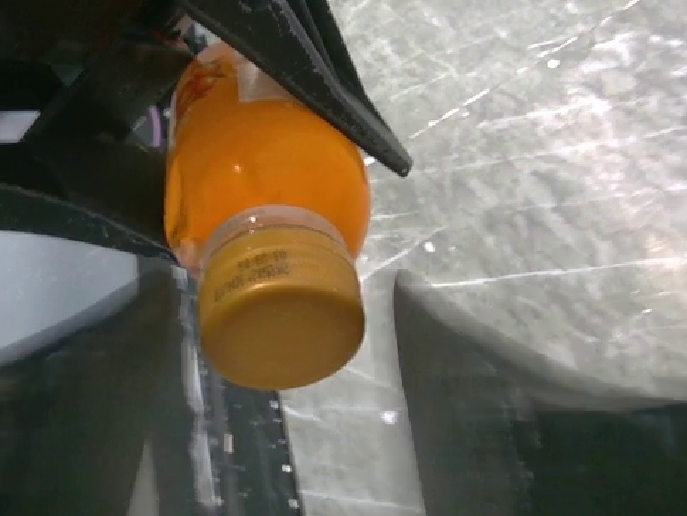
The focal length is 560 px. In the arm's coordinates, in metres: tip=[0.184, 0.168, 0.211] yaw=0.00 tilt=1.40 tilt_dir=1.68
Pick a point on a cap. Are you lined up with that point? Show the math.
Cap: at (278, 311)
Going straight down, the gripper lands at: (279, 284)
Offset right in the image ≈ 0.014 m
Offset up in the image ≈ -0.016 m
Image right, in the arm's axes = (cos(yaw), sin(yaw)) = (cos(0.00), sin(0.00)) = (1.000, 0.000)
Image up, in the arm's axes = (-sin(yaw), cos(yaw)) = (0.000, 1.000)
Move = offset right * image right + offset up * image up = 0.014 * (1.000, 0.000) + (-0.016) * (0.000, 1.000) = (0.014, -0.016) m
Goal = tip + move = (0.184, 0.168) + (0.014, -0.016) = (0.198, 0.152) m
Distance to move = sqrt(0.014^2 + (-0.016)^2) = 0.021 m
Lined up (within 0.02 m)? 0.021 >= 0.02, so no
